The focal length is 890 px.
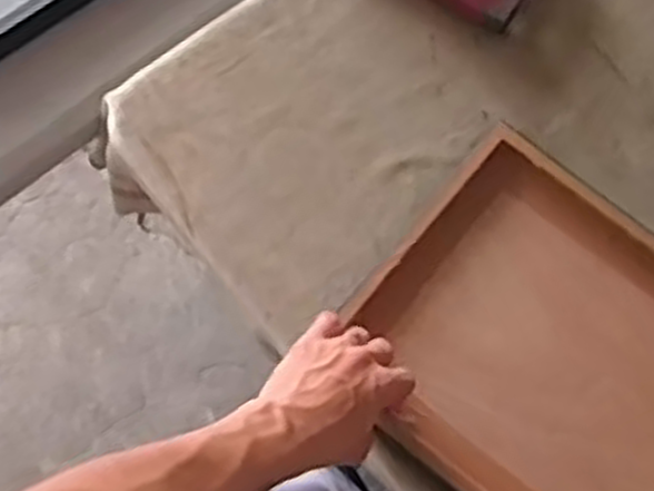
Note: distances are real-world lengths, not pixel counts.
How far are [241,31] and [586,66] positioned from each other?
0.997 ft

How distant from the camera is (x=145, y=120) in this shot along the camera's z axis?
2.517ft

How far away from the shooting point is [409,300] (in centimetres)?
67.9

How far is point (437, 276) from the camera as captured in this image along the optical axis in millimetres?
689

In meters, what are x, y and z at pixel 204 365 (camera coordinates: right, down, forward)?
(-0.187, 0.192, 1.475)

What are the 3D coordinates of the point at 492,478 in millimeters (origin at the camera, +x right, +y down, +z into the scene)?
(124, 171, 650)

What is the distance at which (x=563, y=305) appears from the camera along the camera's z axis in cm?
69.2

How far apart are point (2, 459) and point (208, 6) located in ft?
2.955

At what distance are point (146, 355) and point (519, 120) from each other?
923 mm

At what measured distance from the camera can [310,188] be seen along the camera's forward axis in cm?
74.2

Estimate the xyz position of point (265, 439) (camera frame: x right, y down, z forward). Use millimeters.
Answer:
(-32, 112, 528)

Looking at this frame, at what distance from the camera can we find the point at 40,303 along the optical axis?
1.535 metres

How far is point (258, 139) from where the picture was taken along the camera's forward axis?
2.489 feet

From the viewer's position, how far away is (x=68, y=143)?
0.807 meters

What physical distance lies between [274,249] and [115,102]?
18.6 centimetres

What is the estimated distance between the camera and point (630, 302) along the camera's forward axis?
692 millimetres
